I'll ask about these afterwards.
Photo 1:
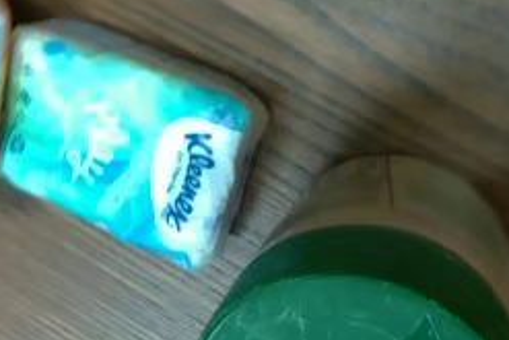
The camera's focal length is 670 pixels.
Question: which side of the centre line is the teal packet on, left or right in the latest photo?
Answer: Left.

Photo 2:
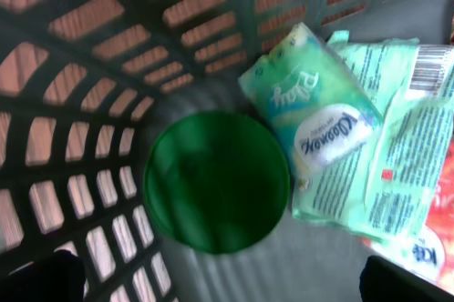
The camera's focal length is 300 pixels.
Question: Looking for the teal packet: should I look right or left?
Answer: Right.

